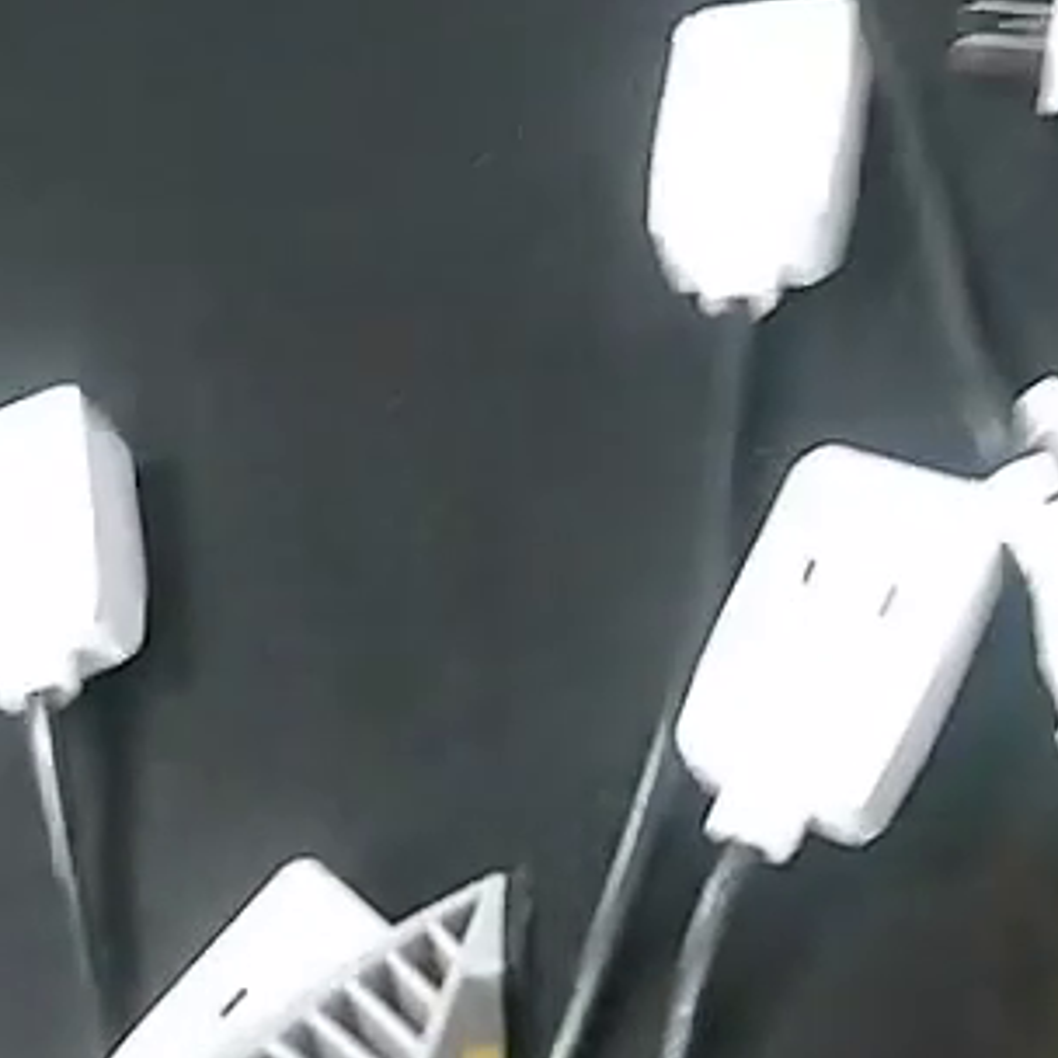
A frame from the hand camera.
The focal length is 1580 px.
Q: I'd like to know the width of the white plug located at (x=833, y=662). Use a full sentence.
A: To fit around the white plug located at (x=833, y=662), the fingers should spread 3.2 cm.
Q: Say the depth of the white plug located at (x=833, y=662). Use a full sentence.
A: The depth at the white plug located at (x=833, y=662) is 20.8 cm.
